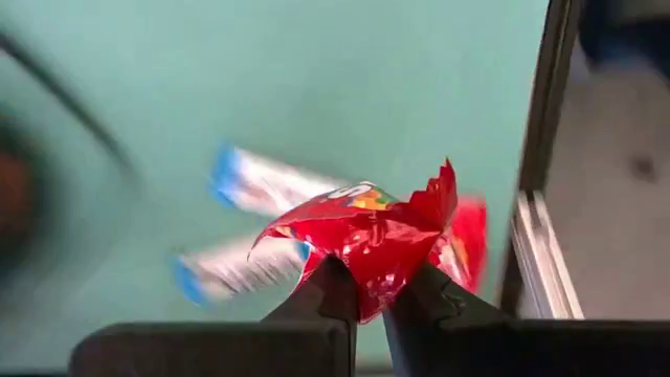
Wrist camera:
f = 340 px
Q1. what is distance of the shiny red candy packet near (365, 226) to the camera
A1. roughly 8cm

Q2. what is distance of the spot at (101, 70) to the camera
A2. roughly 19cm

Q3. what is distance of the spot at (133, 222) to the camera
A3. roughly 21cm

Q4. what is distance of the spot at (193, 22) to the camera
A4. roughly 18cm

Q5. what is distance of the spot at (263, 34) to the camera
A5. roughly 19cm

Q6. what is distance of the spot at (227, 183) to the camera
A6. roughly 21cm

